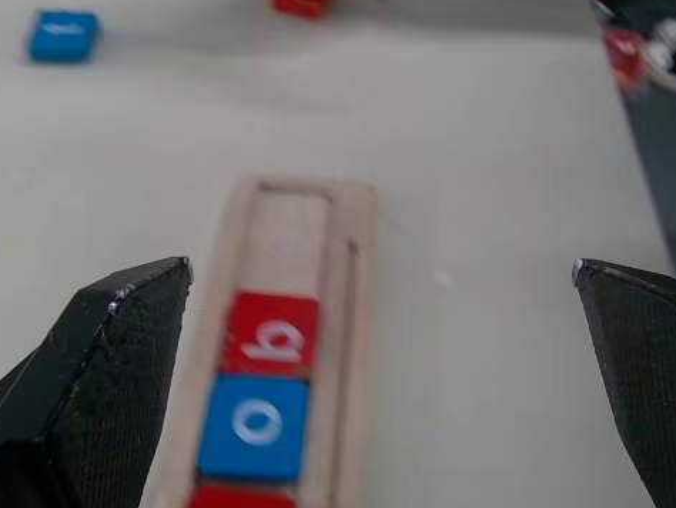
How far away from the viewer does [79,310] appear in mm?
72

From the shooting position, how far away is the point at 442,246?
0.748 ft

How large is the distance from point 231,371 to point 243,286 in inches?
1.47

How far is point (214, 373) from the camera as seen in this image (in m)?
0.185

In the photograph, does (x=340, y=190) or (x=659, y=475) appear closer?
(x=659, y=475)

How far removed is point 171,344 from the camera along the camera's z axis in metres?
0.094

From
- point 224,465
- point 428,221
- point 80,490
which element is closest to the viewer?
point 80,490

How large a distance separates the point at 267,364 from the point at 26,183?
5.23 inches

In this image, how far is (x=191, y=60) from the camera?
0.922ft

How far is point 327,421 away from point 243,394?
28 mm

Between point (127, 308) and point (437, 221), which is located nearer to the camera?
point (127, 308)

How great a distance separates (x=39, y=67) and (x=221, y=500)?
0.227 metres

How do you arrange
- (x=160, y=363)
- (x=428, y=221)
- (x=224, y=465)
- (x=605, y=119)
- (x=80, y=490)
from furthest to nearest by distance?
(x=605, y=119)
(x=428, y=221)
(x=224, y=465)
(x=160, y=363)
(x=80, y=490)

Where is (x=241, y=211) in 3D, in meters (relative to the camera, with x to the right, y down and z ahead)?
(-0.039, -0.017, 0.229)

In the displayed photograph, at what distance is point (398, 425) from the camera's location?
18.6 cm

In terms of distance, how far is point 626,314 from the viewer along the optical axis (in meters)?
0.086

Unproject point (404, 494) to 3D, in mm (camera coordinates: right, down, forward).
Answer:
(20, 74, 174)

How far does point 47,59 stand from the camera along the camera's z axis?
271mm

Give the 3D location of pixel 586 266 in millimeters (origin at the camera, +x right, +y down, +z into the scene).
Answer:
(44, 2, 99)

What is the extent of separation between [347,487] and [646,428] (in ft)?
0.357

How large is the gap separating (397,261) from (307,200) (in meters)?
0.046

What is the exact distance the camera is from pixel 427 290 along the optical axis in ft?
0.709

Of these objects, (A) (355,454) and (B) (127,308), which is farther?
(A) (355,454)
